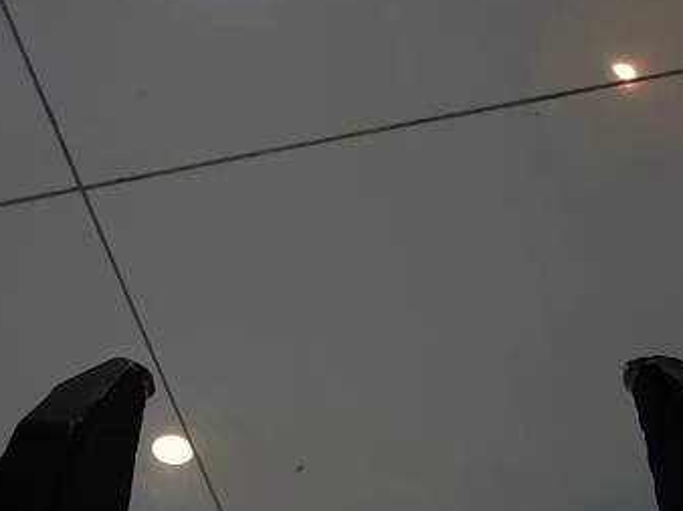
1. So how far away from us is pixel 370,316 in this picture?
68.9 centimeters
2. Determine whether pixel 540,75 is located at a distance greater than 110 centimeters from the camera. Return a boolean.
false
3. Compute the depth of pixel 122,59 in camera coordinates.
56.0 centimeters
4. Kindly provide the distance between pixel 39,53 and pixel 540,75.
33.8 centimeters
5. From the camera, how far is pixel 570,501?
83.8 centimeters
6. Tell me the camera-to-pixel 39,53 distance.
55.5 centimeters
